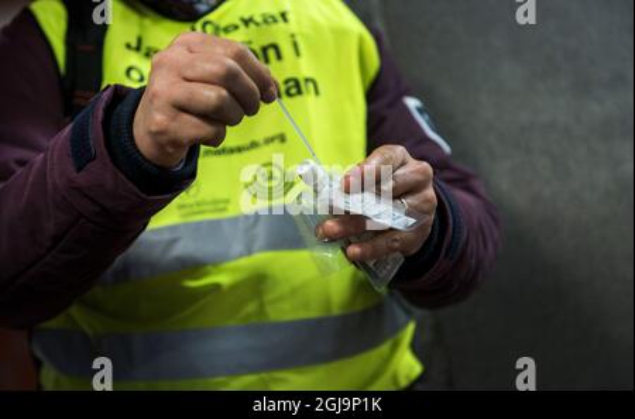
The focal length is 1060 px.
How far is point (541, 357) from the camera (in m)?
1.721
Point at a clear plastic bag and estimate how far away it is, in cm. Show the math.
Position in the image: (353, 203)
Opposite edges: (297, 172), (401, 263)
Apparent size = √((401 − 297)² + (263 − 172)²) = 138 px
Real size ≈ 12.7 cm
Distance = focal length × real size / apparent size = 1060 × 12.7 / 138 = 97.6 cm
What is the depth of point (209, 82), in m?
0.935
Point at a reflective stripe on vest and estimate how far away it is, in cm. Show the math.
Position in the image: (222, 346)
Opposite edges: (44, 360), (408, 320)
Apparent size = √((408 − 44)² + (360 − 320)²) = 366 px
Real size ≈ 43.0 cm
Distance = focal length × real size / apparent size = 1060 × 43.0 / 366 = 124.5 cm
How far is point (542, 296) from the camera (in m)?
1.719
